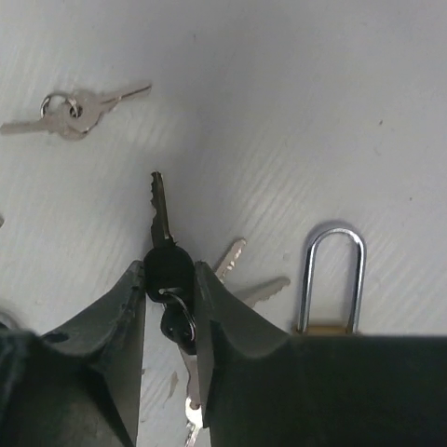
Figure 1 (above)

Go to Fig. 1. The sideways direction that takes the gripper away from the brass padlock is left.
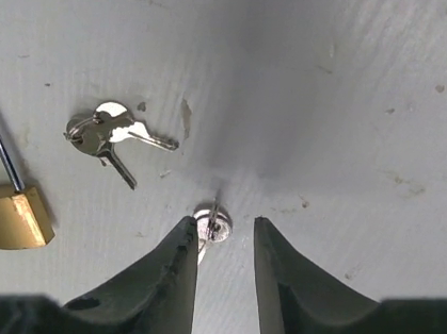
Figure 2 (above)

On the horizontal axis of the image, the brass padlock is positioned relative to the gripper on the left.
